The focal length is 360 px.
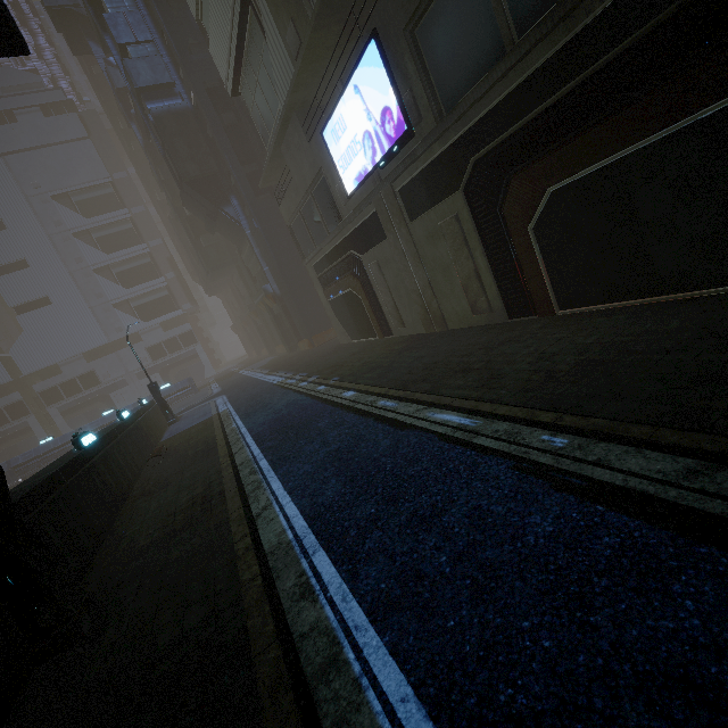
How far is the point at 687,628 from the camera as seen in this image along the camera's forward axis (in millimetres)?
2422

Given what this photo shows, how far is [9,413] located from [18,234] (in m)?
26.8

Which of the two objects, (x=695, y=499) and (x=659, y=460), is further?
(x=659, y=460)

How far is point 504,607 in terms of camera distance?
3.08m

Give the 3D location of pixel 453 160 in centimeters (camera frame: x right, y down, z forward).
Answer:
(270, -614, 1102)

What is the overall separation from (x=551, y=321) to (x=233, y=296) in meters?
54.6

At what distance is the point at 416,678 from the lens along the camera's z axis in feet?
9.32

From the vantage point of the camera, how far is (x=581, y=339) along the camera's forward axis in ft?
25.6

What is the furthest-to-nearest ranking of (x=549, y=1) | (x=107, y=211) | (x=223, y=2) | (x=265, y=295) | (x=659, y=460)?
(x=107, y=211)
(x=265, y=295)
(x=223, y=2)
(x=549, y=1)
(x=659, y=460)

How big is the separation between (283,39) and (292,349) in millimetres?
25441

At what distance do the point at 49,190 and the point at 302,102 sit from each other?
61.6m

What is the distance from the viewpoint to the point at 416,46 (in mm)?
10297

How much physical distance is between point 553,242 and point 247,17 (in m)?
19.7

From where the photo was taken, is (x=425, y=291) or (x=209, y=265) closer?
(x=425, y=291)

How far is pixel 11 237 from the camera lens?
178 ft

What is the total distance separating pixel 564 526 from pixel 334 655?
2.50 m

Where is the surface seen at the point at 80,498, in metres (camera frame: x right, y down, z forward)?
(-6.69, 3.18, 8.58)

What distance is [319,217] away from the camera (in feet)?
67.9

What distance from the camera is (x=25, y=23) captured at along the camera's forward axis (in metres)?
73.6

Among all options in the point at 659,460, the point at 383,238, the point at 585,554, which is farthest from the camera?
the point at 383,238

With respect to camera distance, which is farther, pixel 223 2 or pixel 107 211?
pixel 107 211

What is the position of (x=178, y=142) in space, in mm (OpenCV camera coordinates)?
(-15528, -18472, 30391)

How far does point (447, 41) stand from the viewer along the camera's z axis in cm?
960
